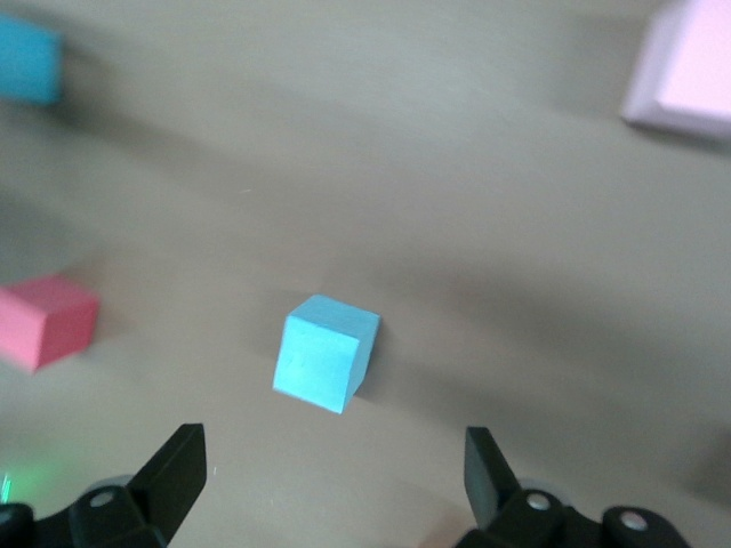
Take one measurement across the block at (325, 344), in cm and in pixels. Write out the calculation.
Actual size ~ 8.3 cm
Edge pixels: (306, 401), (340, 303)
Size in pixels = sqrt((340 - 306)**2 + (401 - 303)**2) = 104 px
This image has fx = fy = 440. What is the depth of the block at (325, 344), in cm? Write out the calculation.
Depth = focal length * actual size / size in pixels = 440 * 8.3 / 104 = 35.1 cm
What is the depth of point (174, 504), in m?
0.126
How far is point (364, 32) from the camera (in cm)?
33.0
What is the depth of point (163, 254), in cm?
42.0
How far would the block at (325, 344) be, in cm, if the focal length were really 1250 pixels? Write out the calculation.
Depth = focal length * actual size / size in pixels = 1250 * 8.3 / 104 = 99.8 cm
